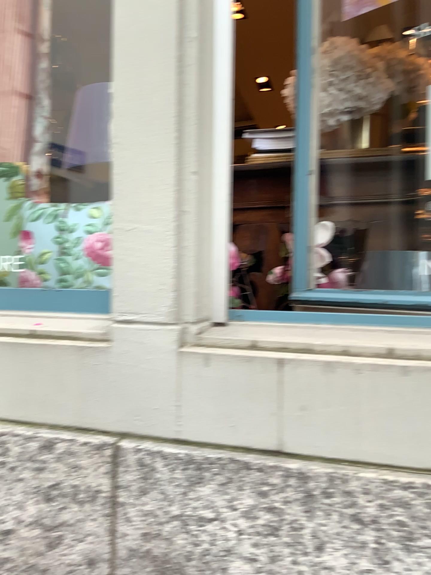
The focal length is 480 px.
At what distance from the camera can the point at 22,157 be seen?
133 centimetres

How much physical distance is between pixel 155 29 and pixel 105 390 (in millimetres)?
572

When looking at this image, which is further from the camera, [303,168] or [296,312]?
[303,168]

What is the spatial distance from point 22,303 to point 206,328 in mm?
432

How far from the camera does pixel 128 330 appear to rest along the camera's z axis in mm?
763

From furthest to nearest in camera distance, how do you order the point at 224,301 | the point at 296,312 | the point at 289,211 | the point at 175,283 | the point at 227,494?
1. the point at 289,211
2. the point at 296,312
3. the point at 224,301
4. the point at 175,283
5. the point at 227,494

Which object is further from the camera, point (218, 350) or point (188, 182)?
point (188, 182)

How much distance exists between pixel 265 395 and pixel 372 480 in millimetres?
179

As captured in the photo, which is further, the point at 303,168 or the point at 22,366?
the point at 303,168

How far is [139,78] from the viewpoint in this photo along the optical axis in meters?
0.74

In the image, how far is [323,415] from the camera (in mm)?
669

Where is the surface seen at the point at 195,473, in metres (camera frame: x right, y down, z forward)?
(-0.03, 0.28, 0.70)

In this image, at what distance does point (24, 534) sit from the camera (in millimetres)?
777

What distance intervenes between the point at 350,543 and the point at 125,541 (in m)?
0.33

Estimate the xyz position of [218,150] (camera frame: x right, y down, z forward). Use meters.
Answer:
(0.01, -0.22, 0.81)

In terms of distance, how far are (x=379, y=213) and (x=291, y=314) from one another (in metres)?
0.72

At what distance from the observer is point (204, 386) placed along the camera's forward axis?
72 centimetres

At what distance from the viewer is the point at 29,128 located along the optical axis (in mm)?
1359

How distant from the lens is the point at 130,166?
0.75 metres

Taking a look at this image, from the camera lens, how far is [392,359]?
2.15 feet

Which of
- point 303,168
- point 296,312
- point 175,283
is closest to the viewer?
point 175,283

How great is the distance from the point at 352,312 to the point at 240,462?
547 millimetres

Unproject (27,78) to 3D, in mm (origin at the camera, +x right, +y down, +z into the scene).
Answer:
(-537, -579, 1368)
